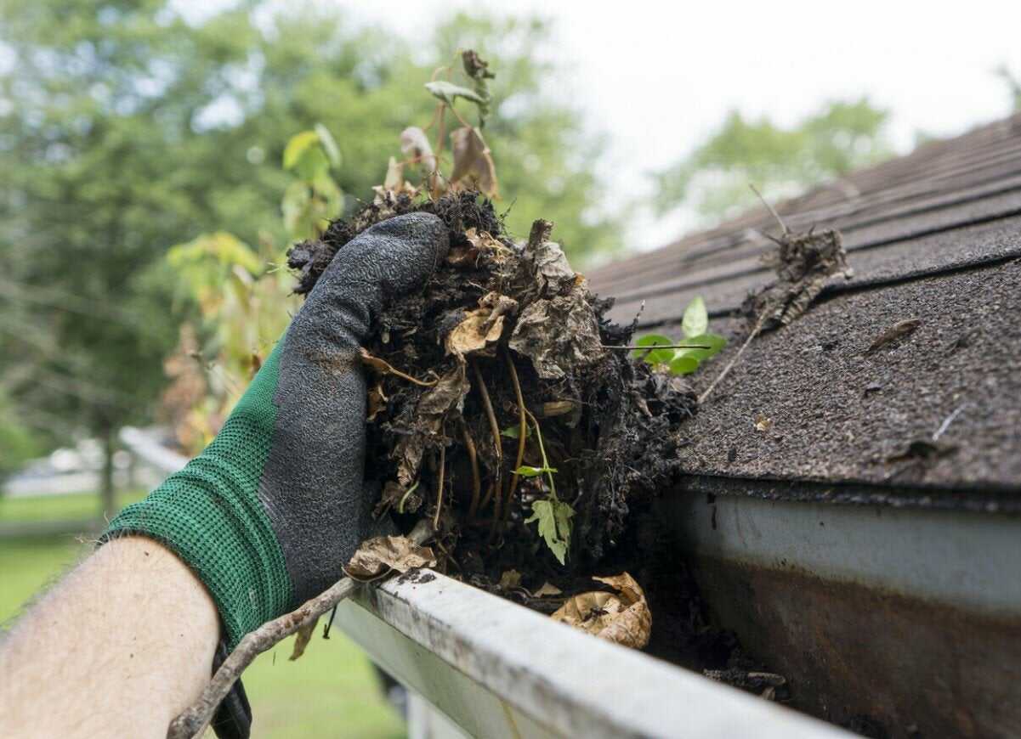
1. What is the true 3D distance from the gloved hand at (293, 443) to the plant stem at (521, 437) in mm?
94 mm
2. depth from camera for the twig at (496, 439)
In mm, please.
437 mm
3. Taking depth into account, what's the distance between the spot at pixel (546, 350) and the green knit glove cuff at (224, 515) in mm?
145 mm
